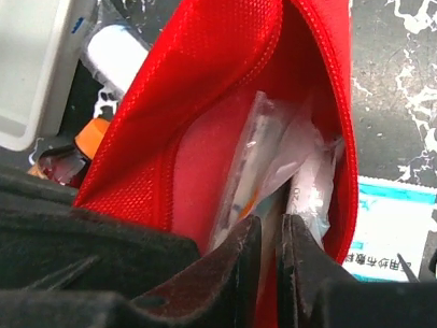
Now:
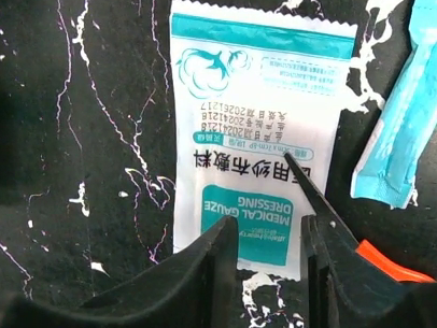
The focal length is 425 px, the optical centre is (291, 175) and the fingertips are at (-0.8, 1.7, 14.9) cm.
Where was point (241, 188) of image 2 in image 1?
[371, 275]
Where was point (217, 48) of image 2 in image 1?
[366, 198]
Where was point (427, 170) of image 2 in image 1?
out of view
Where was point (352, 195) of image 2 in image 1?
[436, 277]
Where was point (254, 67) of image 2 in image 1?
[384, 207]
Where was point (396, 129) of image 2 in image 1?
out of view
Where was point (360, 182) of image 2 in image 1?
out of view
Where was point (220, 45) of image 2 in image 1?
[367, 196]
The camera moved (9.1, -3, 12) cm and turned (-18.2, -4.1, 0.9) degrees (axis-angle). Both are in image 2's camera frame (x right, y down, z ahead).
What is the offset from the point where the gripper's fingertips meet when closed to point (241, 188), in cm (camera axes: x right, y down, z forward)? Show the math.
In image 1: (371, 275)
Lens distortion: small
With the camera's turn undone = (371, 275) rotated by (18.2, 4.1, -0.9) degrees = (402, 137)
Parallax in x = 402 - 241 = 161 px
Pixels from centre = 402 - 291 = 111 px
Depth = (focal length × move right - pixels from centre × move ahead) / parallax = (425 × 9.1 - 111 × 12) / 161 = (3867.5 - 1332) / 161 = 2535.5 / 161 = 15.7 cm
Right of the camera = (x - centre x) × depth / focal length = (241 - 291) × 15.7 / 425 = -1.8 cm
Down from the camera = (y - centre y) × depth / focal length = (188 - 175) × 15.7 / 425 = 0.5 cm
From the fingertips = (right, down, depth) - fingertips = (-1.8, 0.5, 15.7) - (-0.8, 1.7, 14.9) = (-1.0, -1.2, 0.8) cm
Would closing now pinch that exact spot? maybe
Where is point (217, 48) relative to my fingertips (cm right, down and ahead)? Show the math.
In image 1: (366, 198)
Lens distortion: small
With the camera's turn undone = (366, 198) rotated by (18.2, 4.1, -0.9) degrees = (401, 58)
Parallax in x = 401 - 217 = 184 px
Pixels from centre = 401 - 291 = 110 px
Depth = (focal length × move right - pixels from centre × move ahead) / parallax = (425 × 9.1 - 110 × 12) / 184 = (3867.5 - 1320) / 184 = 2547.5 / 184 = 13.8 cm
Right of the camera = (x - centre x) × depth / focal length = (217 - 291) × 13.8 / 425 = -2.4 cm
Down from the camera = (y - centre y) × depth / focal length = (48 - 175) × 13.8 / 425 = -4.1 cm
From the fingertips = (right, down, depth) - fingertips = (-2.4, -4.1, 13.8) - (-0.8, 1.7, 14.9) = (-1.6, -5.8, -1.1) cm
Would closing now pinch that exact spot? no
